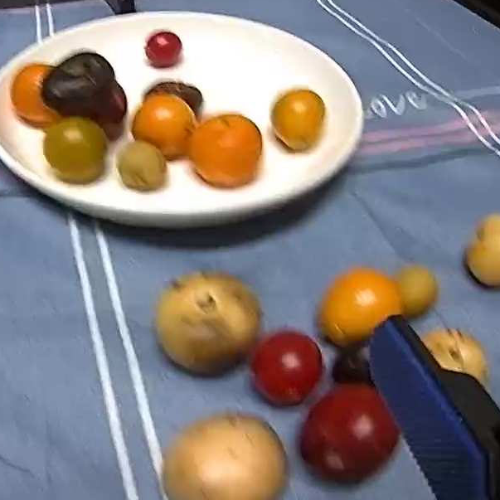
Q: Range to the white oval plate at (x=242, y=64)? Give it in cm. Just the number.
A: 41.4
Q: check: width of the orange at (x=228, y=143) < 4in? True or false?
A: True
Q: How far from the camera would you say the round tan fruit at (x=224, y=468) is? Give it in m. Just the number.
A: 0.150
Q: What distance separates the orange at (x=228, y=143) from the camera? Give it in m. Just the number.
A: 0.285
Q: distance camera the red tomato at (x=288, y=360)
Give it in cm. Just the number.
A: 18.8
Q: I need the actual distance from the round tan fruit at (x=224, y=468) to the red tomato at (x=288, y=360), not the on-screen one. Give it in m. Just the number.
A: 0.054
